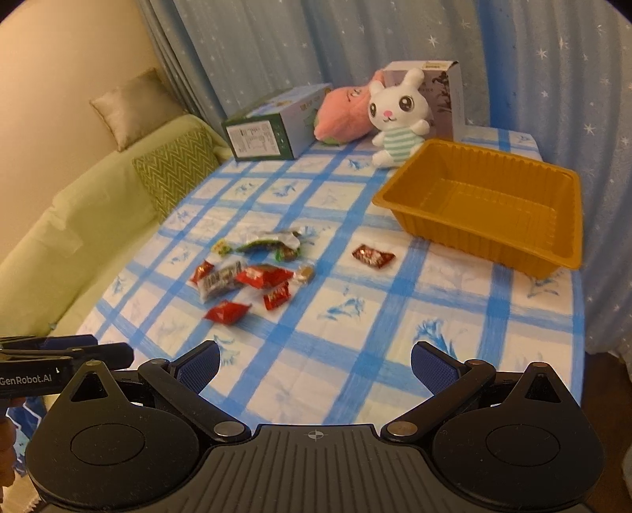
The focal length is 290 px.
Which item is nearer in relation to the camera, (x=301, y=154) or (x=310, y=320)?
(x=310, y=320)

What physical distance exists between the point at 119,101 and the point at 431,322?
5.783 ft

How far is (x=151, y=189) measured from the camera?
1255 mm

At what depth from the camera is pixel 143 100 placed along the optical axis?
121.5cm

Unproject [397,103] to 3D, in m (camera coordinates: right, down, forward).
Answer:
(0.146, -0.299, 0.444)

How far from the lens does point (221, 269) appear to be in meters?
0.443

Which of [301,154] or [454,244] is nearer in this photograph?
[454,244]

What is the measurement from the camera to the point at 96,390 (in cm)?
6.7

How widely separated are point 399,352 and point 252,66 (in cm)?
123.8

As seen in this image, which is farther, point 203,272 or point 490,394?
point 203,272

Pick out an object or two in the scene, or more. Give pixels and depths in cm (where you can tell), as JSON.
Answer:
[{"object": "dark wrapped sweet", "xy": [373, 257], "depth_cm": 38.7}, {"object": "orange tray", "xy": [399, 197]}]

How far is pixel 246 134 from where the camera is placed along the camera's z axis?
0.674 metres

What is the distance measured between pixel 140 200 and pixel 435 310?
147.1cm

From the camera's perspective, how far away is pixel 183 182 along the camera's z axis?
4.216 feet

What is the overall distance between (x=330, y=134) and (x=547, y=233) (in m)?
0.476

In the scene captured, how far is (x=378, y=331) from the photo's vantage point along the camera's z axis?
12.83 inches

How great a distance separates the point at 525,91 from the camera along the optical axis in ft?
1.545

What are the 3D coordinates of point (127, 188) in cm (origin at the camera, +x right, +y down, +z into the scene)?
(-93.1, -42.5, 121.4)
